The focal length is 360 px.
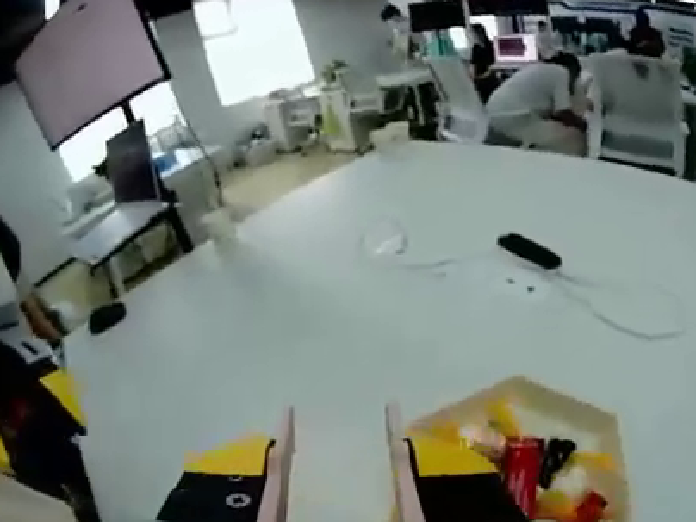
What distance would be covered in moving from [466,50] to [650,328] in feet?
13.356

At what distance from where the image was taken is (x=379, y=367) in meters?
0.413

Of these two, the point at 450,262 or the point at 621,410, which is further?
the point at 450,262

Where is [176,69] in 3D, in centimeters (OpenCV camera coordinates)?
(-227.7, -258.3, 402.7)

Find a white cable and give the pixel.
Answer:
(612, 305)

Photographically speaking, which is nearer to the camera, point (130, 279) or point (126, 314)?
point (126, 314)

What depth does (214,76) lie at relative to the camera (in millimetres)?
4364

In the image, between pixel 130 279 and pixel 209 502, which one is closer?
pixel 209 502

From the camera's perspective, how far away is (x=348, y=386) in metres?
0.400

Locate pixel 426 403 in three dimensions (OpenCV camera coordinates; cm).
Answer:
(8.2, 14.9, 35.5)

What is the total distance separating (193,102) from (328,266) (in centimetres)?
471.9

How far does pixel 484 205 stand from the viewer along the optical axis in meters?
0.691

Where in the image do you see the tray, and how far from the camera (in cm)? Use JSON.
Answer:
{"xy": [529, 398], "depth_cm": 30.1}

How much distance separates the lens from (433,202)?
2.483 feet

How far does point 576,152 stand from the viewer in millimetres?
1741

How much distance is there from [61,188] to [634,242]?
4811 millimetres

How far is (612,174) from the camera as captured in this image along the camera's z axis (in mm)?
694

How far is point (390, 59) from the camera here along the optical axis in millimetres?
5981

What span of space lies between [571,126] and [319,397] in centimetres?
207.1

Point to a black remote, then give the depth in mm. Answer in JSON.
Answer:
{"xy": [529, 252], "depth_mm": 502}
